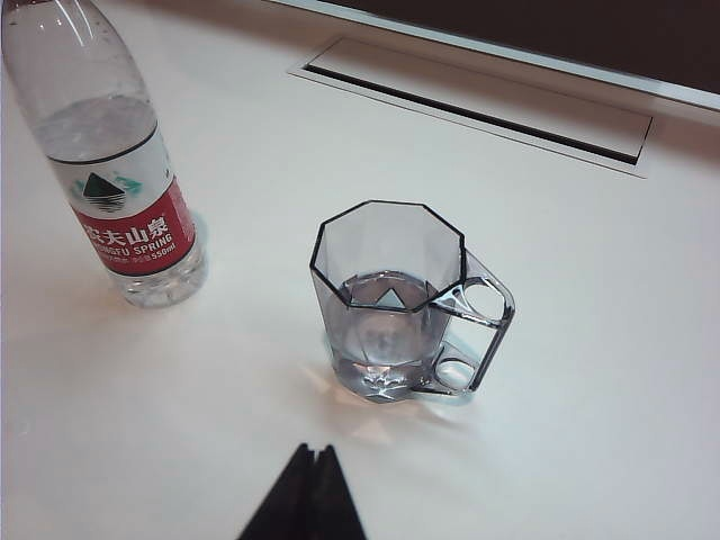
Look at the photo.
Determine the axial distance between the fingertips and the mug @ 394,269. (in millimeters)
Close to 203 millimeters.
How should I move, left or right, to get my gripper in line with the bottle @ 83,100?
Pretty sure it's left.
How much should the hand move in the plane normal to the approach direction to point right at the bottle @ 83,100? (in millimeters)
You'd move 132 millimeters left and 21 millimeters up.
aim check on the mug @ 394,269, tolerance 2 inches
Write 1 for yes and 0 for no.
0
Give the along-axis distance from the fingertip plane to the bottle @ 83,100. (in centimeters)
19.0 centimeters or so.
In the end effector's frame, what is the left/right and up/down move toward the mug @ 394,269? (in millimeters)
Shift 22 millimeters right and 82 millimeters down.
